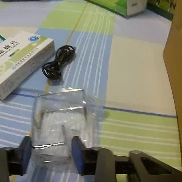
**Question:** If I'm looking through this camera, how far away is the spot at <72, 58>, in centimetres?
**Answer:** 28.3 centimetres

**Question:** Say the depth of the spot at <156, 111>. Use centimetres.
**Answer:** 22.7 centimetres

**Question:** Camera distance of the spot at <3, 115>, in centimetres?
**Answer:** 19.9 centimetres

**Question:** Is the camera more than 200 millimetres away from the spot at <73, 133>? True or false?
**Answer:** False

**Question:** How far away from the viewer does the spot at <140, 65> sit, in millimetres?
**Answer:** 288 millimetres

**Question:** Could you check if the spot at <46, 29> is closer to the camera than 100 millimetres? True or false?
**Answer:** False

